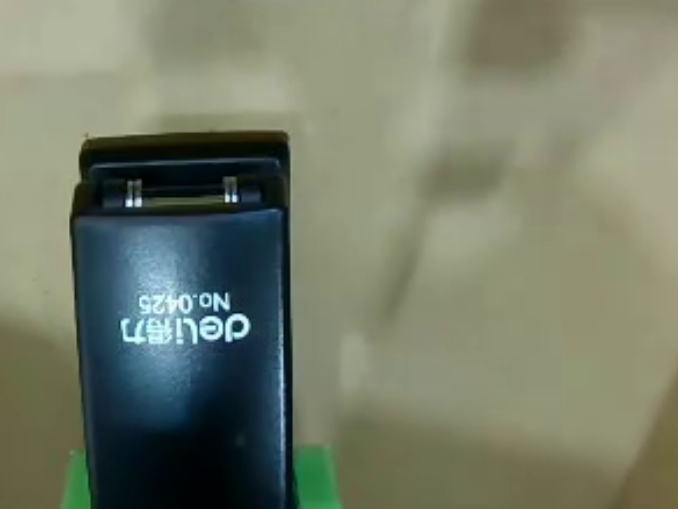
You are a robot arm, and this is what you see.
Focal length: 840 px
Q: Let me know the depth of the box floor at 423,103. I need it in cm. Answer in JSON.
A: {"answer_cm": 17.0}
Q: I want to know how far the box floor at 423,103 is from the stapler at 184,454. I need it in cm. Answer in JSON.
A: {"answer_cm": 9.0}
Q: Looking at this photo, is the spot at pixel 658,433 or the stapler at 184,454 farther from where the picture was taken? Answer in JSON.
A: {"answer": "spot at pixel 658,433"}
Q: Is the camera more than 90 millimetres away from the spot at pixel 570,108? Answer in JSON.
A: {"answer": true}
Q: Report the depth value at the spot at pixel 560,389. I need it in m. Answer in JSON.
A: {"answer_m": 0.191}
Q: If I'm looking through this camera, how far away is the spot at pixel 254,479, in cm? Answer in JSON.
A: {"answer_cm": 11.7}
